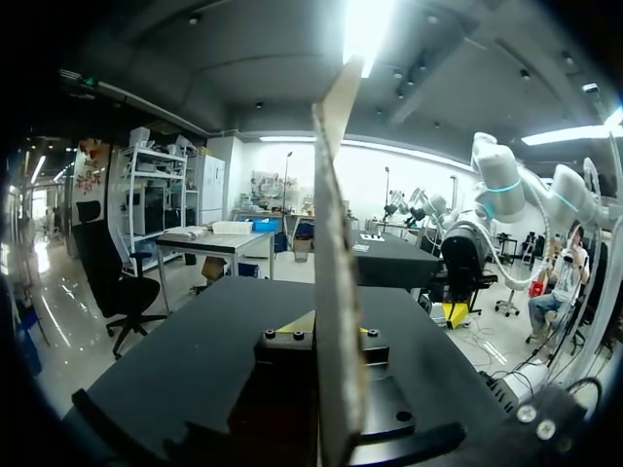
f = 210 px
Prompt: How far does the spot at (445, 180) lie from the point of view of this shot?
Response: approximately 4.52 m

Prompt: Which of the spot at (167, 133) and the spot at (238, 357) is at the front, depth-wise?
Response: the spot at (238, 357)

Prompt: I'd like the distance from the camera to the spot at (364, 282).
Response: approximately 1.16 m

